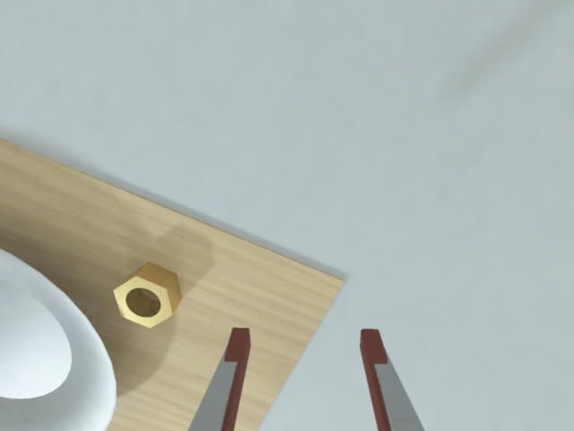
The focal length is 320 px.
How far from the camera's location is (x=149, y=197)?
15.0 centimetres

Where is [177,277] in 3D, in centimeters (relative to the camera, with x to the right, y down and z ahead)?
(-5.5, 3.1, 16.1)

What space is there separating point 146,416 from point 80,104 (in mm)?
183

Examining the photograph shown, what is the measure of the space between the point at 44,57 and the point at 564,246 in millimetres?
240

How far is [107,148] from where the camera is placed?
142mm

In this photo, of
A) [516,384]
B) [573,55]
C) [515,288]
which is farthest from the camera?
[516,384]

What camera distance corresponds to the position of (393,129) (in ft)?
0.437

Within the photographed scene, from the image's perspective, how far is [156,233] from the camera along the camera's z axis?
0.154 m

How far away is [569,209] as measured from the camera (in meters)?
0.141

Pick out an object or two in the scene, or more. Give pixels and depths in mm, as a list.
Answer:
- nut (145, 305): 162 mm

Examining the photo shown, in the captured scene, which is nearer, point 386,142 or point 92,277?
point 386,142

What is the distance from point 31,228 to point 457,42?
0.205 m

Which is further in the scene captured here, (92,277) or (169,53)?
(92,277)

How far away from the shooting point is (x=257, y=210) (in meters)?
0.149

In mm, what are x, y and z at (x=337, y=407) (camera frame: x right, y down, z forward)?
(30, 114, 191)

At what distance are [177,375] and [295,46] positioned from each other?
183mm

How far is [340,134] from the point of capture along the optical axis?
0.135 m

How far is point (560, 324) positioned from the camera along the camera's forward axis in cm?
16.3
